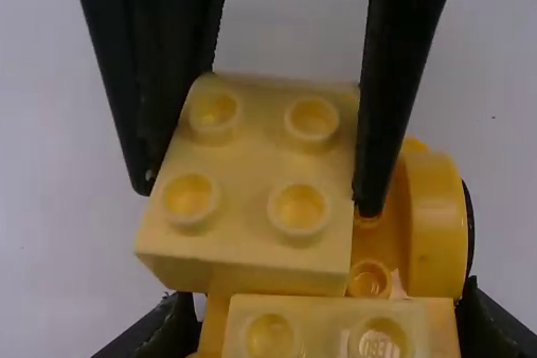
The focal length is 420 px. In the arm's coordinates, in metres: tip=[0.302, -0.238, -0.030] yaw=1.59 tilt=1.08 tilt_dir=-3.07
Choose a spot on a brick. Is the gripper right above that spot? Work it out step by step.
Brick: pixel (257, 183)
Going straight down, the gripper lands at: (320, 314)
Offset right in the picture ≈ -0.006 m
Offset up in the picture ≈ 0.010 m
Picture right, in the arm's axes = (cos(yaw), sin(yaw)) = (cos(1.59), sin(1.59)) = (-0.019, 1.000)
Picture up, in the arm's axes = (-sin(yaw), cos(yaw)) = (-1.000, -0.019)
Move = offset right × picture right + offset up × picture up = -0.006 × (-0.019, 1.000) + 0.010 × (-1.000, -0.019) = (-0.010, -0.006) m
Target = tip + move = (0.302, -0.238) + (-0.010, -0.006) = (0.292, -0.244) m
Distance to move = √((-0.010)² + (-0.006)²) = 0.012 m
Lined up (within 0.02 m)? 0.012 < 0.02, so yes
